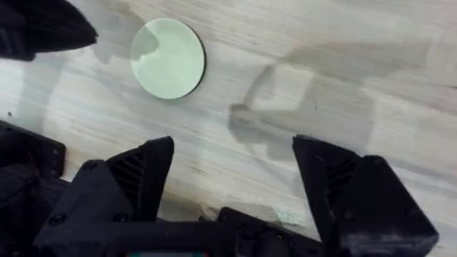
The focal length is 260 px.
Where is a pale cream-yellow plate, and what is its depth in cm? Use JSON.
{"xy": [169, 57], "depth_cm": 38.5}
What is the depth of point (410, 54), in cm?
32.7
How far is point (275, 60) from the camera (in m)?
0.360
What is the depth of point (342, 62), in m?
0.345
